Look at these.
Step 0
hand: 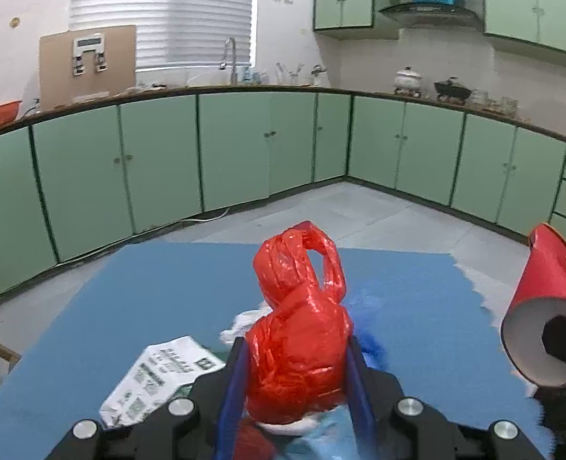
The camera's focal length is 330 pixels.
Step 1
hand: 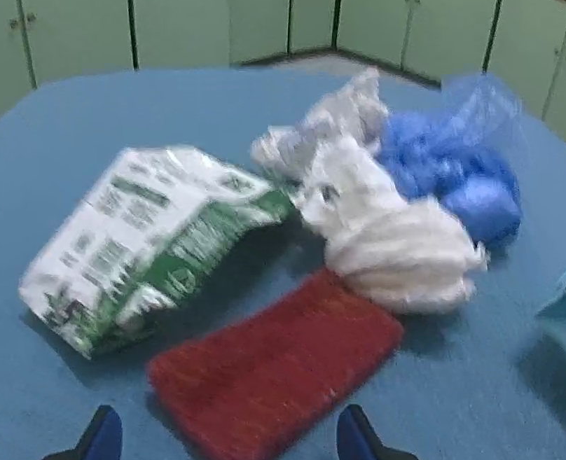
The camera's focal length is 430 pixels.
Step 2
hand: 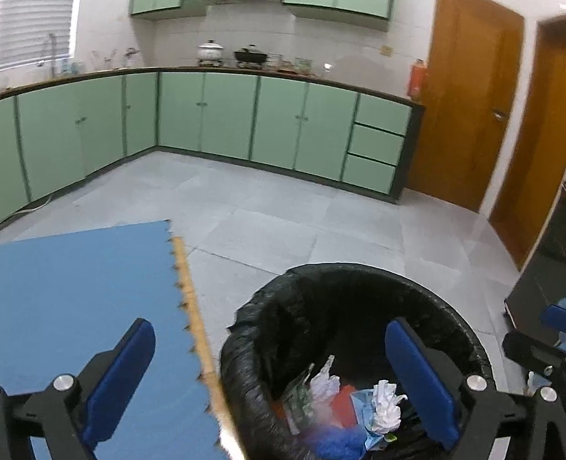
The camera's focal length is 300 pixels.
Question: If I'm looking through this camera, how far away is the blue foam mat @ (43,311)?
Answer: 0.28 m or so.

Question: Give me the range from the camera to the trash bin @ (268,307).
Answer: Looks like 0.34 m.

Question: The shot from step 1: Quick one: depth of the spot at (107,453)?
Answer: It's roughly 0.09 m from the lens.

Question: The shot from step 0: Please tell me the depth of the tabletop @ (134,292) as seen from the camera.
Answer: 0.39 m from the camera.

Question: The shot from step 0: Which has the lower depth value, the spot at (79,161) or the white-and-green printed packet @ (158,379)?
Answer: The white-and-green printed packet @ (158,379) is nearer.

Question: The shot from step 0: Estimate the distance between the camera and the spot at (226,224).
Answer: The spot at (226,224) sits about 1.84 m away.

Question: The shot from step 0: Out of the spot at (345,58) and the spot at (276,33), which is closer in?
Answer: The spot at (276,33) is in front.

